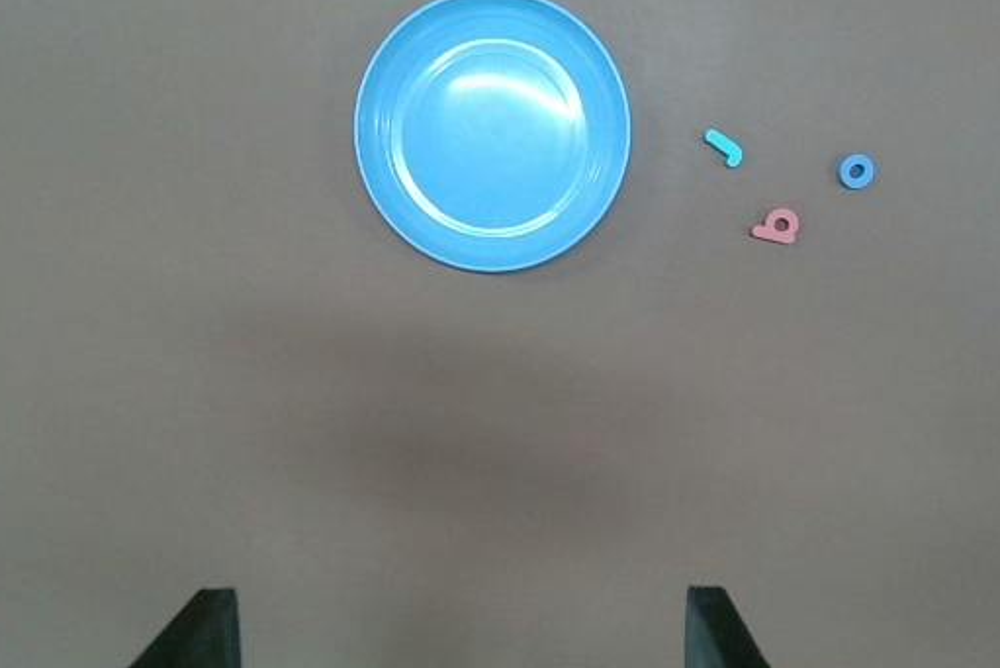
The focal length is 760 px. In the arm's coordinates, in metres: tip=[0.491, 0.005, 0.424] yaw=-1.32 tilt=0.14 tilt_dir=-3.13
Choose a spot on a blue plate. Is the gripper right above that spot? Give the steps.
Blue plate: pixel (492, 112)
Where the gripper would land: (517, 273)
Error right in the picture ≈ -0.016 m
Error up in the picture ≈ 0.120 m
Picture right, in the arm's axes = (cos(yaw), sin(yaw)) = (cos(-1.32), sin(-1.32)) = (0.248, -0.969)
Picture up, in the arm's axes = (-sin(yaw), cos(yaw)) = (0.969, 0.248)
Move = error right × picture right + error up × picture up = -0.016 × (0.248, -0.969) + 0.120 × (0.969, 0.248) = (0.112, 0.045) m
Target = tip + move = (0.491, 0.005) + (0.112, 0.045) = (0.603, 0.050) m
Distance to move = √(0.112² + 0.045²) = 0.121 m
Lined up (within 0.02 m)? 0.121 ≥ 0.02, so no
